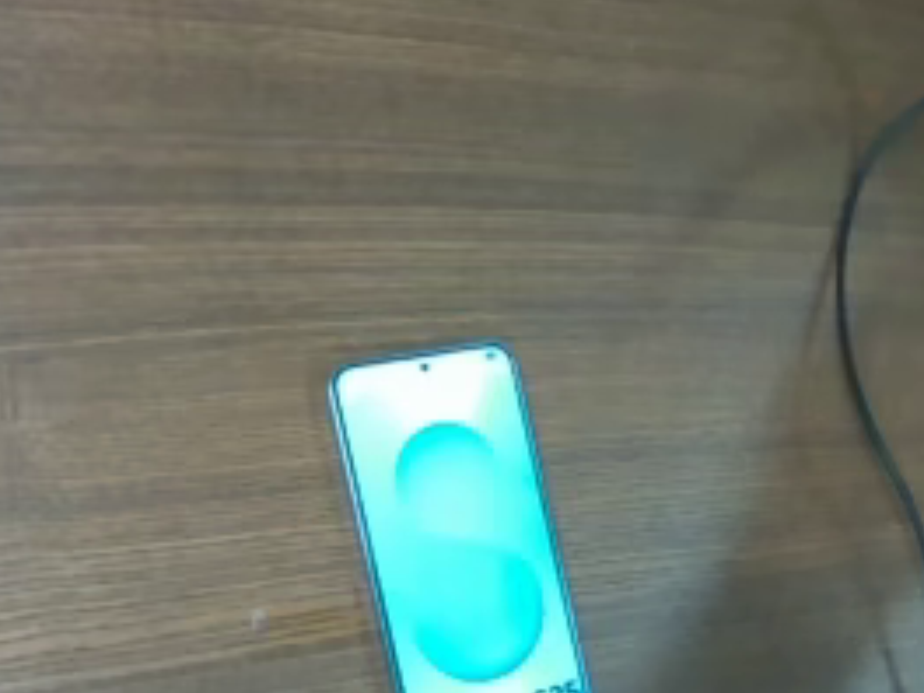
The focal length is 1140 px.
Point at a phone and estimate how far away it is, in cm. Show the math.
Location: (428, 407)
Endpoints: (371, 571), (552, 531)
Apparent size = √((552 − 371)² + (571 − 531)²) = 185 px
Actual size ≈ 6.9 cm
Distance from the camera = focal length × actual size / apparent size = 1140 × 6.9 / 185 = 42.5 cm
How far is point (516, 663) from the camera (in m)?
0.420
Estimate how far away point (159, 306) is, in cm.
38.2
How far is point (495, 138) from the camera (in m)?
0.449
